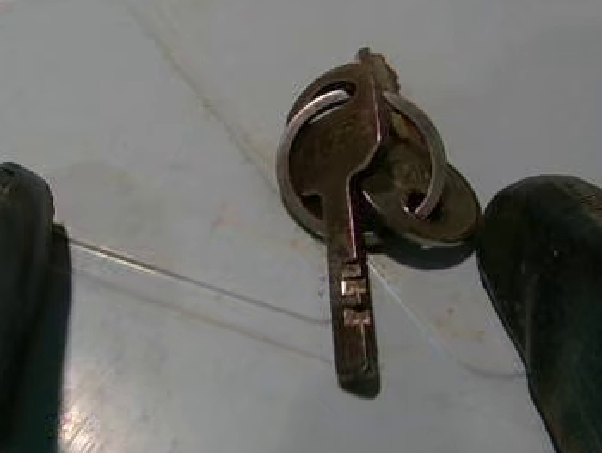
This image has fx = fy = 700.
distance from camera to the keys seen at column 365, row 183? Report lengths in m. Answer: Depth: 0.107 m.
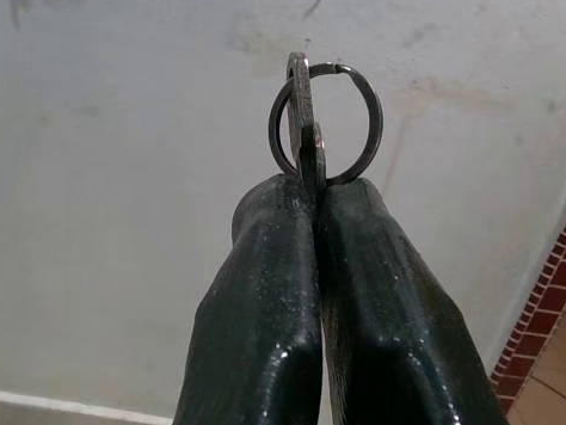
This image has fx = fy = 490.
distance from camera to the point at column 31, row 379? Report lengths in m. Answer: Depth: 0.873 m.
